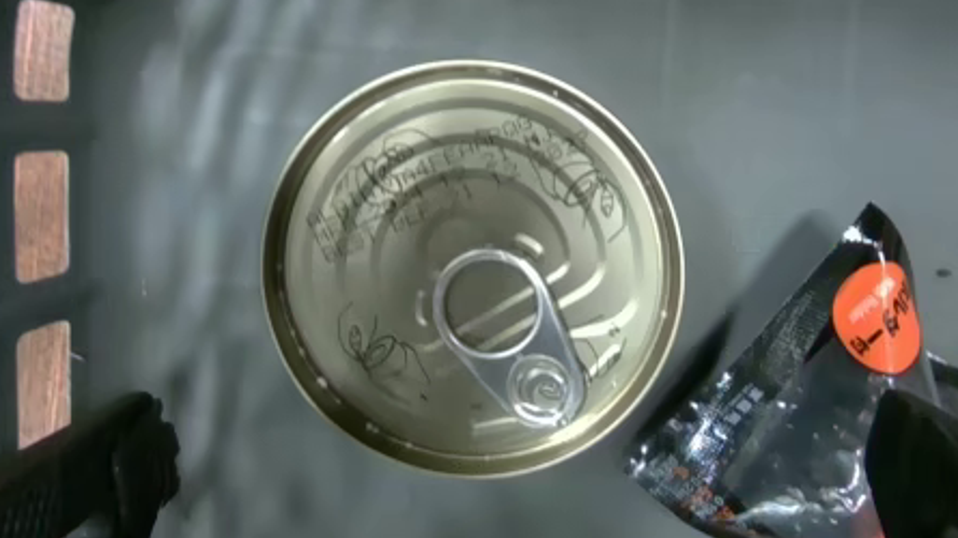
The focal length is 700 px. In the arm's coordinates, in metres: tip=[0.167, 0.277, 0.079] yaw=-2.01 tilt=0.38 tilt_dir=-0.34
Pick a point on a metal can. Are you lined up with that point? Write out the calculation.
Metal can: at (472, 265)
Spot straight below the gripper: (521, 357)
Gap right in the image ≈ -0.009 m
Gap up in the image ≈ 0.017 m
Image right, in the arm's axes = (cos(yaw), sin(yaw)) = (cos(-2.01), sin(-2.01)) = (-0.425, -0.905)
Image up, in the arm's axes = (-sin(yaw), cos(yaw)) = (0.905, -0.425)
Move = gap right * image right + gap up * image up = -0.009 * (-0.425, -0.905) + 0.017 * (0.905, -0.425) = (0.019, 0.001) m
Target = tip + move = (0.167, 0.277) + (0.019, 0.001) = (0.186, 0.278) m
Distance to move = sqrt(0.019^2 + 0.001^2) = 0.019 m
Lined up (within 0.02 m)? 0.019 < 0.02, so yes
